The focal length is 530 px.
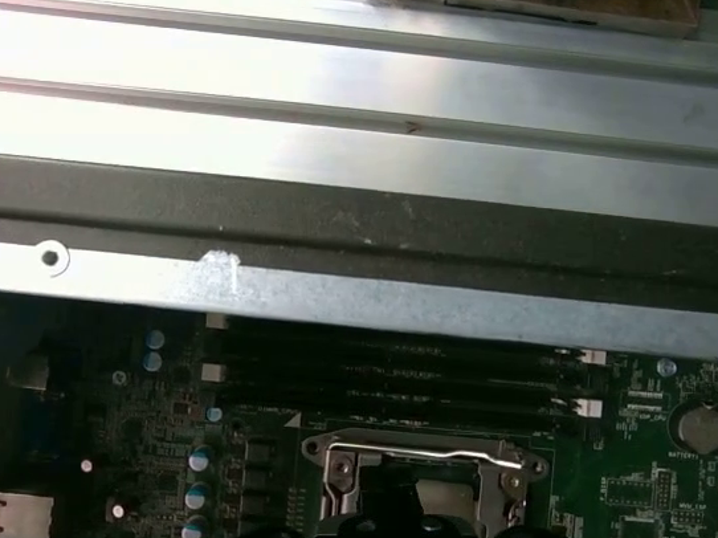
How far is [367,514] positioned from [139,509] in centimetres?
13.8

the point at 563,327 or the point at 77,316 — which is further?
the point at 77,316

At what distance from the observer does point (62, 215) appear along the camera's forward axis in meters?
0.069

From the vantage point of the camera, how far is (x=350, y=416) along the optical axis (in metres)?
0.216

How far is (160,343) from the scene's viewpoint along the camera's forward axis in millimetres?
209

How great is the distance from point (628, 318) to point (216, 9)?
0.242 meters

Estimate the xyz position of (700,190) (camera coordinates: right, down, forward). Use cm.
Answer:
(16.1, -3.7, 24.9)

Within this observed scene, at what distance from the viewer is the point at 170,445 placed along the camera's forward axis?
21.2 cm

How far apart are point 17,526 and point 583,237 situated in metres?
0.209

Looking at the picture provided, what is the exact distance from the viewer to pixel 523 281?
7.2 cm

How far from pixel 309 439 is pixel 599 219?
169 mm

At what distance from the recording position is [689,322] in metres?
0.072

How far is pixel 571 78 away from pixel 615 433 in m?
0.165

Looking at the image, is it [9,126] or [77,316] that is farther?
[9,126]

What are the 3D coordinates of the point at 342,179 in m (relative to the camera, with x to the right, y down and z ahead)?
(-0.008, -0.041, 0.243)

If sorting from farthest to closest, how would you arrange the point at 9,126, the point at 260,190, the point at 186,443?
the point at 9,126 > the point at 186,443 > the point at 260,190

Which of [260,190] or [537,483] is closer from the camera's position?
[260,190]

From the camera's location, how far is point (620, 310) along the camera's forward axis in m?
0.072

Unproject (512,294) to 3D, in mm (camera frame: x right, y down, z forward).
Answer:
(21, 4, 72)

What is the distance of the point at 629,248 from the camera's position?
0.234 ft

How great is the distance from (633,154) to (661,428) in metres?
0.126

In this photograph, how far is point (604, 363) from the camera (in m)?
0.223

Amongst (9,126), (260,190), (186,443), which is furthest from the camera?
(9,126)
